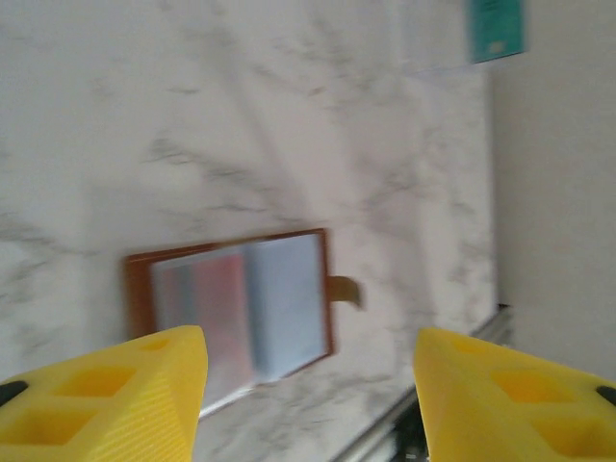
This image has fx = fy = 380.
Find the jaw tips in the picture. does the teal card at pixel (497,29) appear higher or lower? The teal card at pixel (497,29) is higher in the picture.
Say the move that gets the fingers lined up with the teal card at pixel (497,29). 197 millimetres right and 62 millimetres up should do it.
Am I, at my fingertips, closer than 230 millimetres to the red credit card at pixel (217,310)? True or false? True.
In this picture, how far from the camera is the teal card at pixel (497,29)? Close to 401 millimetres.
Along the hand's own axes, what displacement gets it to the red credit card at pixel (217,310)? Measured from the fingertips in the gripper frame, the red credit card at pixel (217,310) lies 57 millimetres left, 81 millimetres down and 103 millimetres forward.
